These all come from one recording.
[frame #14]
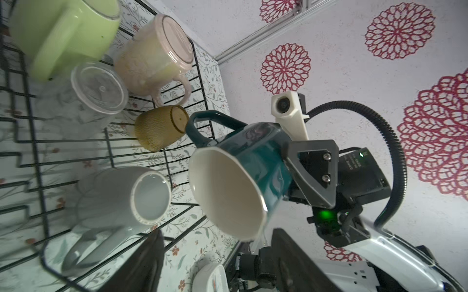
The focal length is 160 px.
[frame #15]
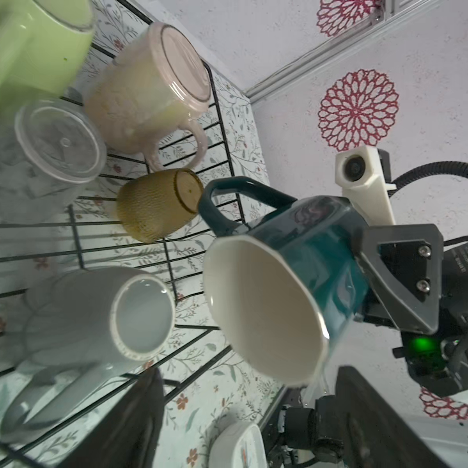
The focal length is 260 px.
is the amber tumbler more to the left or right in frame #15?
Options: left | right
left
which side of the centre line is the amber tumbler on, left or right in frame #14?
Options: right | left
left
